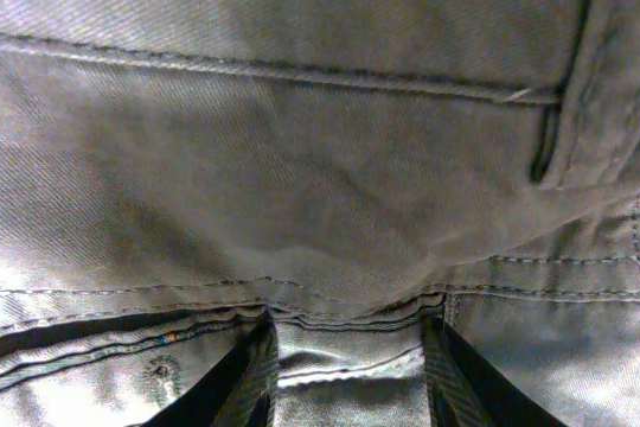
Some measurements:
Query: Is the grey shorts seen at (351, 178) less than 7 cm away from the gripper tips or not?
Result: yep
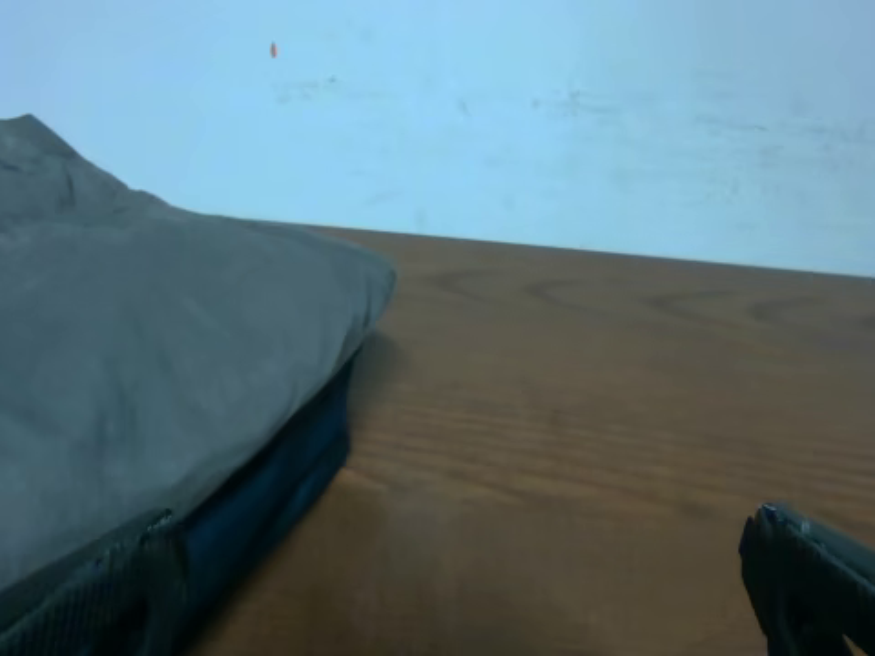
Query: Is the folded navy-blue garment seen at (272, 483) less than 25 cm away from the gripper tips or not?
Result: yep
